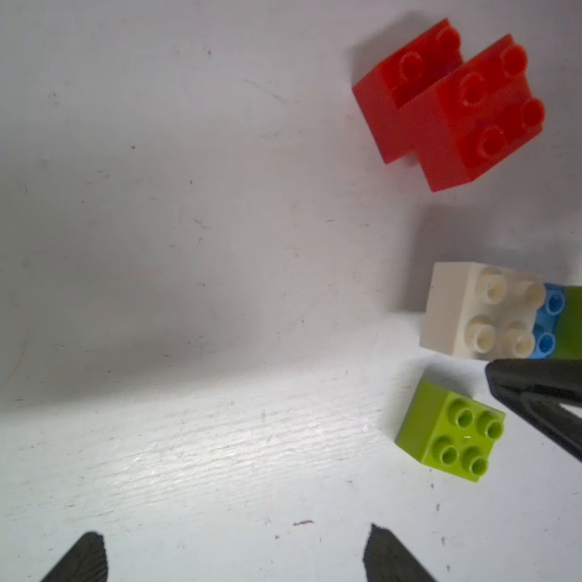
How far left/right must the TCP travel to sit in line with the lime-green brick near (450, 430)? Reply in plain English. The side-to-side move that centers the gripper on the lime-green brick near (450, 430) is 9.0 centimeters right.
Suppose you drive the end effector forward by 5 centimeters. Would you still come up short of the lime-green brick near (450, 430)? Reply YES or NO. YES.
